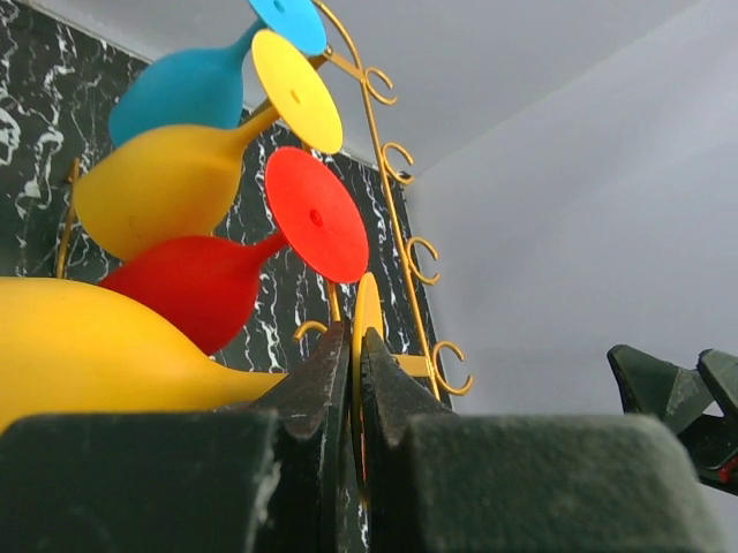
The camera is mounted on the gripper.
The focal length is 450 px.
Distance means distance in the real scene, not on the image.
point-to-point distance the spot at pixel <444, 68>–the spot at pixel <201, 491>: 86.0 cm.
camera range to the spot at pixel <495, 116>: 91.6 cm.
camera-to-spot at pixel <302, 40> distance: 28.2 cm.
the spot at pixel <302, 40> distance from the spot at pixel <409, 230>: 73.0 cm.
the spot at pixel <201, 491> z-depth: 3.0 cm.
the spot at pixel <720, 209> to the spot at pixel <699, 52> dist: 26.1 cm.
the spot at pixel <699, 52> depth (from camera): 69.5 cm.
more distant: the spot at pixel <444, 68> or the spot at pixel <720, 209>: The spot at pixel <444, 68>.
